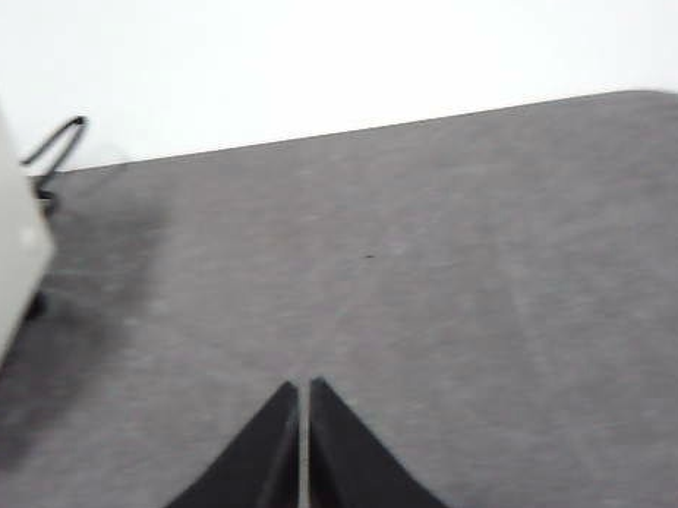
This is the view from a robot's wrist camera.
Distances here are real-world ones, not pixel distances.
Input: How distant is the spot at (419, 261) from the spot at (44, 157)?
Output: about 424mm
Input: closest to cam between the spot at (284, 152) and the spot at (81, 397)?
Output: the spot at (81, 397)
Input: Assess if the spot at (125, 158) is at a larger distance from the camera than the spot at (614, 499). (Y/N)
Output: Y
